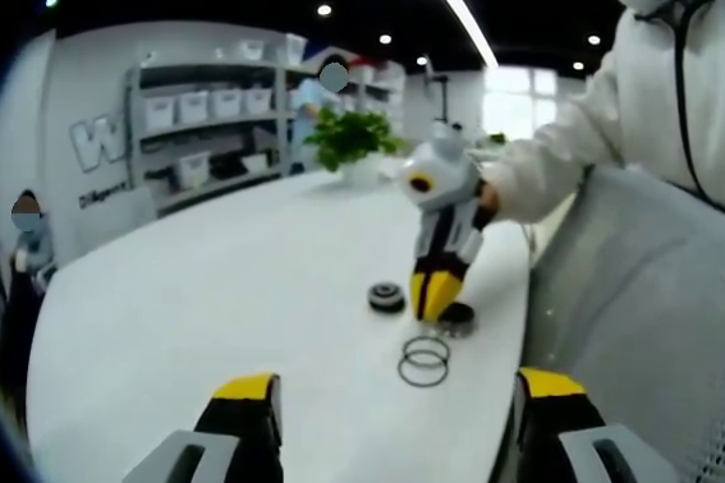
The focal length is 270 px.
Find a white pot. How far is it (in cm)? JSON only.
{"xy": [362, 173], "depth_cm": 94.8}
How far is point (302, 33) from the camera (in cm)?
261.2
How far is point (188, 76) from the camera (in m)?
1.513
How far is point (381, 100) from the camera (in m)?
3.972
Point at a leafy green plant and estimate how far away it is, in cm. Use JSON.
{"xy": [353, 134], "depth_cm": 86.8}
